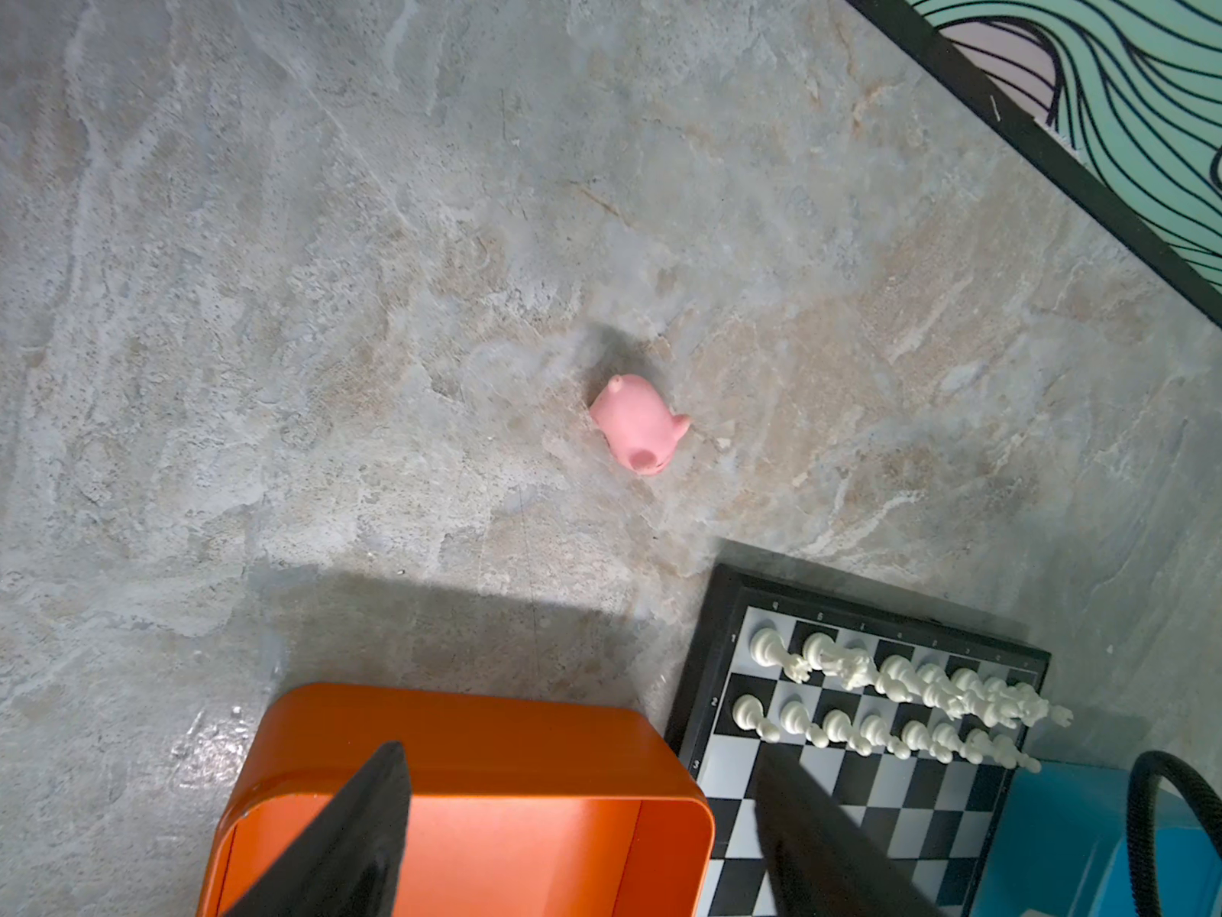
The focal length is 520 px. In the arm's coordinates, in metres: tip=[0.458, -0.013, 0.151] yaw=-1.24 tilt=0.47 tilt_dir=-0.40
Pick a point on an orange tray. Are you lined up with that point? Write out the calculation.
Orange tray: pixel (557, 816)
Where the gripper would land: (471, 558)
Gap right in the image ≈ 0.038 m
Gap up in the image ≈ -0.126 m
Image right, in the arm's axes = (cos(yaw), sin(yaw)) = (cos(-1.24), sin(-1.24)) = (0.325, -0.946)
Image up, in the arm's axes = (-sin(yaw), cos(yaw)) = (0.946, 0.325)
Move = gap right · image right + gap up · image up = 0.038 · (0.325, -0.946) + (-0.126) · (0.946, 0.325) = (-0.107, -0.077) m
Target = tip + move = (0.458, -0.013) + (-0.107, -0.077) = (0.351, -0.090) m
Length of the move = √((-0.107)² + (-0.077)²) = 0.132 m
Lined up (within 0.02 m)? 0.132 ≥ 0.02, so no
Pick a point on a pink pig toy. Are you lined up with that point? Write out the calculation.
Pink pig toy: pixel (644, 431)
Where the gripper would land: (471, 558)
Gap right in the image ≈ 0.069 m
Gap up in the image ≈ 0.051 m
Image right, in the arm's axes = (cos(yaw), sin(yaw)) = (cos(-1.24), sin(-1.24)) = (0.325, -0.946)
Image up, in the arm's axes = (-sin(yaw), cos(yaw)) = (0.946, 0.325)
Move = gap right · image right + gap up · image up = 0.069 · (0.325, -0.946) + 0.051 · (0.946, 0.325) = (0.071, -0.049) m
Target = tip + move = (0.458, -0.013) + (0.071, -0.049) = (0.529, -0.062) m
Length of the move = √(0.071² + (-0.049)²) = 0.086 m
Lined up (within 0.02 m)? 0.086 ≥ 0.02, so no
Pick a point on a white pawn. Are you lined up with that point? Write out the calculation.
White pawn: pixel (767, 647)
Where the gripper would land: (471, 558)
Gap right in the image ≈ 0.140 m
Gap up in the image ≈ -0.050 m
Image right, in the arm's axes = (cos(yaw), sin(yaw)) = (cos(-1.24), sin(-1.24)) = (0.325, -0.946)
Image up, in the arm's axes = (-sin(yaw), cos(yaw)) = (0.946, 0.325)
Move = gap right · image right + gap up · image up = 0.140 · (0.325, -0.946) + (-0.050) · (0.946, 0.325) = (-0.002, -0.149) m
Target = tip + move = (0.458, -0.013) + (-0.002, -0.149) = (0.456, -0.162) m
Length of the move = √((-0.002)² + (-0.149)²) = 0.149 m
Lined up (within 0.02 m)? 0.149 ≥ 0.02, so no
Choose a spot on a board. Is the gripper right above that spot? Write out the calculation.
Board: pixel (924, 807)
Where the gripper would land: (471, 558)
Gap right in the image ≈ 0.281 m
Gap up in the image ≈ -0.177 m
Image right, in the arm's axes = (cos(yaw), sin(yaw)) = (cos(-1.24), sin(-1.24)) = (0.325, -0.946)
Image up, in the arm's axes = (-sin(yaw), cos(yaw)) = (0.946, 0.325)
Move = gap right · image right + gap up · image up = 0.281 · (0.325, -0.946) + (-0.177) · (0.946, 0.325) = (-0.076, -0.323) m
Target = tip + move = (0.458, -0.013) + (-0.076, -0.323) = (0.382, -0.336) m
Length of the move = √((-0.076)² + (-0.323)²) = 0.332 m
Lined up (within 0.02 m)? 0.332 ≥ 0.02, so no
